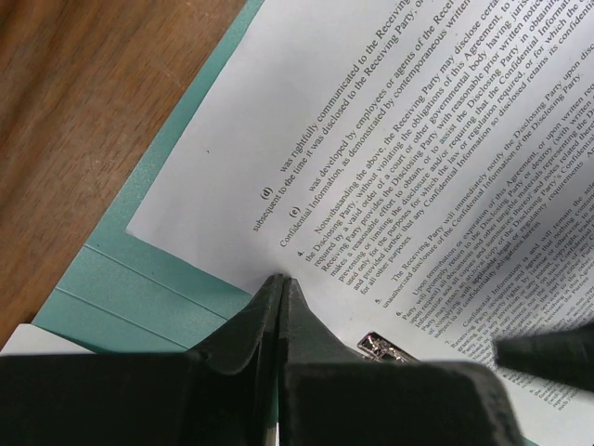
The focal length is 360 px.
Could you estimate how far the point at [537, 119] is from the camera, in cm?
14 centimetres.

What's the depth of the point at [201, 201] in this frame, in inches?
5 inches.

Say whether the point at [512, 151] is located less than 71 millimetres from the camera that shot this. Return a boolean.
False

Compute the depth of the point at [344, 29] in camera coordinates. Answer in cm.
12 centimetres.

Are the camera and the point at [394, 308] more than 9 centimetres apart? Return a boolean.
True

